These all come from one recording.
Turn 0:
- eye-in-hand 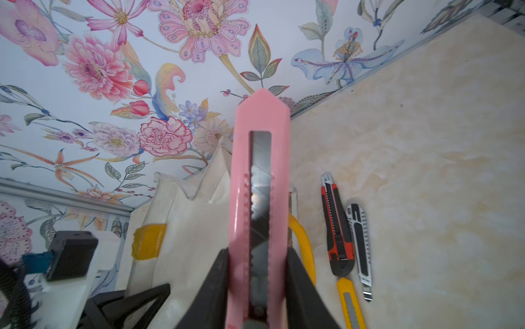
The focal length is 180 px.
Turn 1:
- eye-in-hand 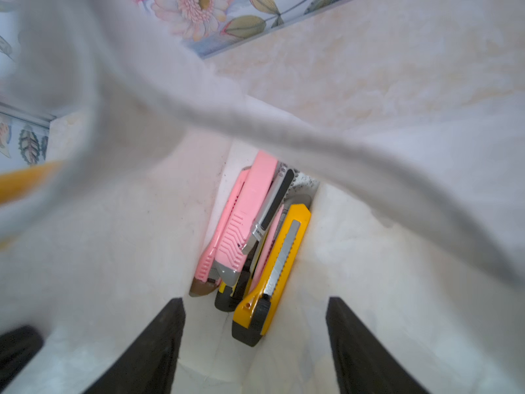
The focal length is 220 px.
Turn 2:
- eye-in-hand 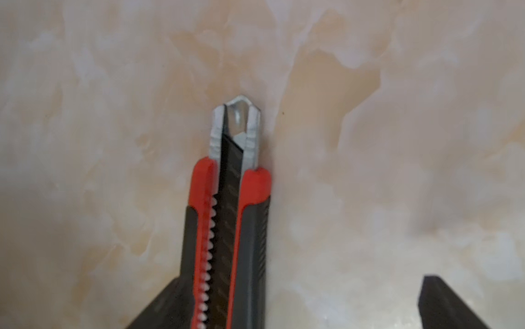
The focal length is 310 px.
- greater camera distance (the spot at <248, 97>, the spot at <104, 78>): spot at <104, 78>
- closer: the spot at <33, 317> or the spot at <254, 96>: spot at <254, 96>
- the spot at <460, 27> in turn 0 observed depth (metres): 0.351
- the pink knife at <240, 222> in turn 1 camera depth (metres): 0.250
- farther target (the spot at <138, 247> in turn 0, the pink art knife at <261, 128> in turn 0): spot at <138, 247> in turn 0
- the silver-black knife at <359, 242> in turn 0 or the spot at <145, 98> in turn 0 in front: silver-black knife at <359, 242> in turn 0
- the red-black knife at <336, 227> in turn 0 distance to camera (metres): 0.318
